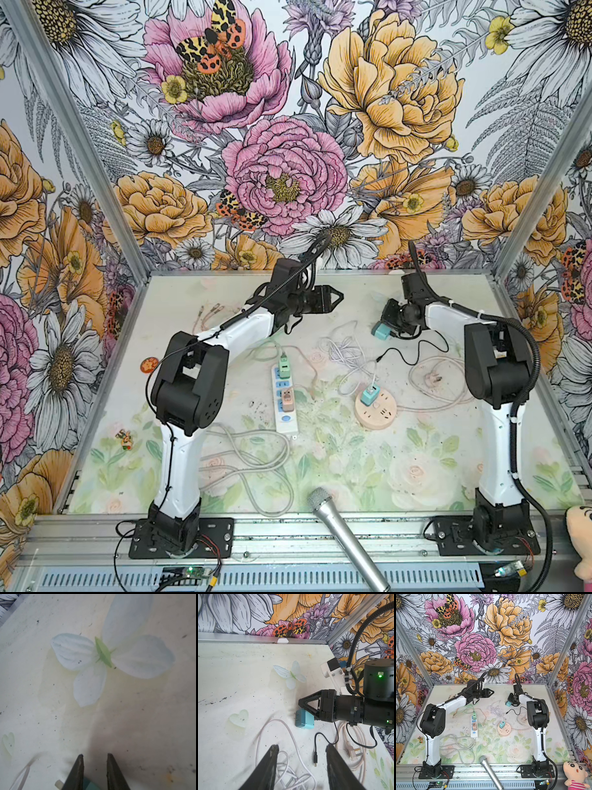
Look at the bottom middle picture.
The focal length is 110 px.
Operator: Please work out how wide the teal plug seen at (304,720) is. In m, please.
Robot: 0.049 meters
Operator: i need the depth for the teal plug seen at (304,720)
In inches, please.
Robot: 10.8 inches
